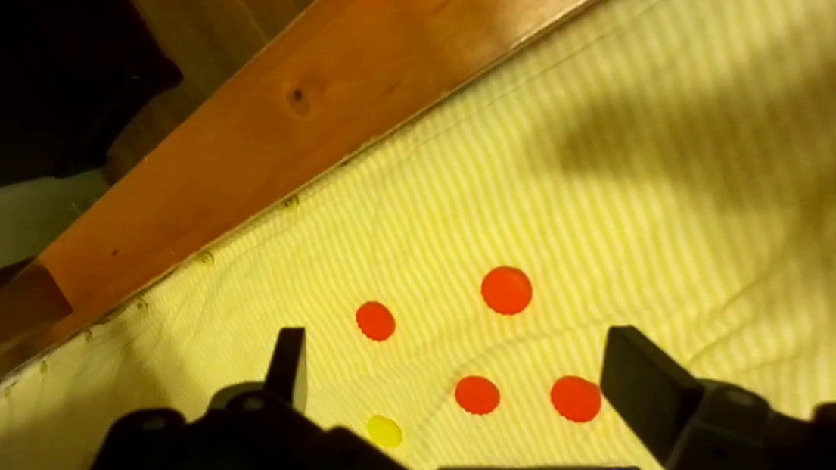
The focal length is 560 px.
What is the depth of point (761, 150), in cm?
26.5
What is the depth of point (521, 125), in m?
0.32
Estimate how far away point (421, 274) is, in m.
0.39
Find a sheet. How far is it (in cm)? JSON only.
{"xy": [427, 243], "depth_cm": 37.3}
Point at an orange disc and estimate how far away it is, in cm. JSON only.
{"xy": [508, 289], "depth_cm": 35.7}
